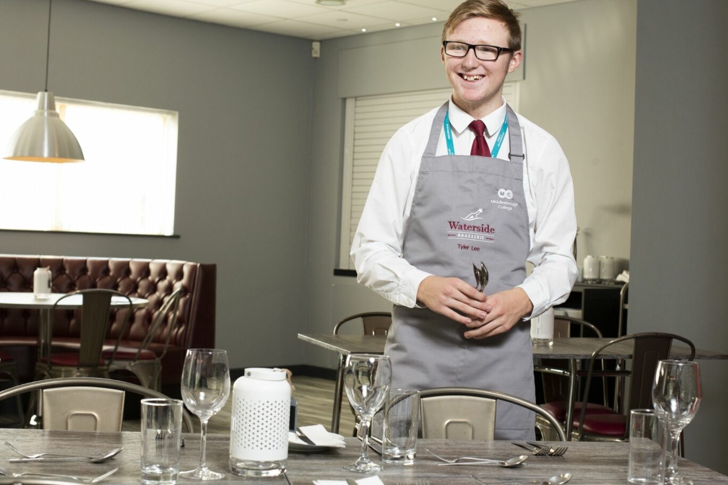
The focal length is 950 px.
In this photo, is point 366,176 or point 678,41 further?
point 366,176

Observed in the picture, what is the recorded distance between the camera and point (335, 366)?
27.8 feet

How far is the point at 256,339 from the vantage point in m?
8.40

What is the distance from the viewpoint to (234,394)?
1552mm

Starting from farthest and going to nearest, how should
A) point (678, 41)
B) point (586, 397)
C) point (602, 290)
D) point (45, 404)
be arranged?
point (602, 290), point (678, 41), point (586, 397), point (45, 404)

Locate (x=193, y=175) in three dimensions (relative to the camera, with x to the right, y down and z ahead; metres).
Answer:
(-1.43, -0.56, 7.99)

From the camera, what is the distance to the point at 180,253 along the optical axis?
7.91 meters

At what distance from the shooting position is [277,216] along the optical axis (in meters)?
8.59

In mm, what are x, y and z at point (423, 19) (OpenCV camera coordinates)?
(476, -1792, 7649)

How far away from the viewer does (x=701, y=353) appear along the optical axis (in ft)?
12.9

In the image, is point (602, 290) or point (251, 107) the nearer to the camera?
point (602, 290)

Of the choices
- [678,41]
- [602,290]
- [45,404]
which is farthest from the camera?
[602,290]

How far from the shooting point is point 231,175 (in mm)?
8244

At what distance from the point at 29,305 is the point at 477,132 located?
353 centimetres

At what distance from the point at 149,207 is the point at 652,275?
4612 millimetres

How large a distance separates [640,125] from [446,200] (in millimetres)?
2715

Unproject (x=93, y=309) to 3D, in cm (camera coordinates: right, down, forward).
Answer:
(-139, 35, 494)

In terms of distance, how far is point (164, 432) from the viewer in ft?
4.87

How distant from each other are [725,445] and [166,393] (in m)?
3.82

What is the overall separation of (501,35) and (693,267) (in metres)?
2.53

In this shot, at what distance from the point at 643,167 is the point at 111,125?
182 inches

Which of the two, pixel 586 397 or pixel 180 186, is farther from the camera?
pixel 180 186

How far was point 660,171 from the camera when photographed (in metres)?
4.49
